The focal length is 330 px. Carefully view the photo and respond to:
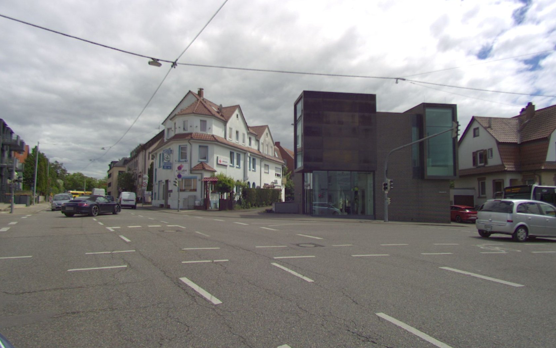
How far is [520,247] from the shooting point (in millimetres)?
10734

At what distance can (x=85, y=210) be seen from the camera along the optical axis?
1879cm

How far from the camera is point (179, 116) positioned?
36.5 metres

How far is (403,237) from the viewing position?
12.1 m

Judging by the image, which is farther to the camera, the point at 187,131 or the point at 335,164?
the point at 187,131

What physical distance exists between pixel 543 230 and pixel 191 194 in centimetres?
2916

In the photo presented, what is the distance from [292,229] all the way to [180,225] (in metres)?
4.96

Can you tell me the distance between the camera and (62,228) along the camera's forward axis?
1263 centimetres

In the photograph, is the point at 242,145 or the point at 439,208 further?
the point at 242,145

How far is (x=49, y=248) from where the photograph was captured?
7795mm

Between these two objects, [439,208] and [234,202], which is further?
[234,202]

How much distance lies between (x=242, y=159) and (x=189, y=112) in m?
9.58

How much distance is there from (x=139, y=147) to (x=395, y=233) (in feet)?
218

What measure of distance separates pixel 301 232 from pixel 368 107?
17.3m

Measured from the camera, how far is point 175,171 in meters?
36.0

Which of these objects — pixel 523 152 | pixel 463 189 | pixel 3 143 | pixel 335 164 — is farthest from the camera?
pixel 3 143

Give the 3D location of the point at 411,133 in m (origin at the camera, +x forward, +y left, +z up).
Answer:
(28.22, -11.05, 3.31)

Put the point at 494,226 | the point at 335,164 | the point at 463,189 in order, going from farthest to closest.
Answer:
1. the point at 463,189
2. the point at 335,164
3. the point at 494,226

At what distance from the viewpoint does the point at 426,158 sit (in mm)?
27893

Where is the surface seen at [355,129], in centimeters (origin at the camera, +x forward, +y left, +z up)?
(2699, -612, 350)

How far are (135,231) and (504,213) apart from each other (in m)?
13.4

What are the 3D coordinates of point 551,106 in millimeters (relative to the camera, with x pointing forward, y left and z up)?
(32888, -25958, 6248)

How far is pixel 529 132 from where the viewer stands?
105 feet
